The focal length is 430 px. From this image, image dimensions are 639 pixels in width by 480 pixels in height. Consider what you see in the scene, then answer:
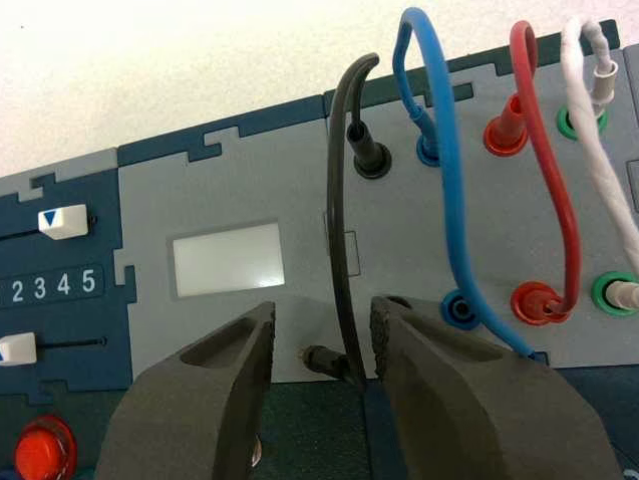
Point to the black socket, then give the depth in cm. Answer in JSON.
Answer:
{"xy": [370, 158], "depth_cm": 14.9}

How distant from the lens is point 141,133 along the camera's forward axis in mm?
294

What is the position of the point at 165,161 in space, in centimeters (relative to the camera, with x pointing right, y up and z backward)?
(-6.9, 3.5, -18.7)

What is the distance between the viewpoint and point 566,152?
5.70 inches

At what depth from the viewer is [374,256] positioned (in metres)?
0.159

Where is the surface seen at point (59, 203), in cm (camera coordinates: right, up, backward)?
(-12.5, 1.8, -19.9)

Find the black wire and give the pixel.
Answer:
(337, 230)

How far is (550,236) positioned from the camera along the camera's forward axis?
144mm

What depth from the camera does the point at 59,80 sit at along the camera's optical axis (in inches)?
12.53

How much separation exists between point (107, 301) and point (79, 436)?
0.061m

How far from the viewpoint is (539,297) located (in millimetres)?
140

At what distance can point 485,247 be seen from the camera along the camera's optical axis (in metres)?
0.149

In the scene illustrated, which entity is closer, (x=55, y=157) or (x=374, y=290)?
(x=374, y=290)

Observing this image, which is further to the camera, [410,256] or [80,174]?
[80,174]

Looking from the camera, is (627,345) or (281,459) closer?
(627,345)

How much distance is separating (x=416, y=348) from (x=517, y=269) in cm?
6.3

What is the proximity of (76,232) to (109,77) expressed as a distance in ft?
0.563

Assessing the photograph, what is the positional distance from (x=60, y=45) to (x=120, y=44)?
0.193ft

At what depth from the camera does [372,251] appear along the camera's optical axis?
160 mm
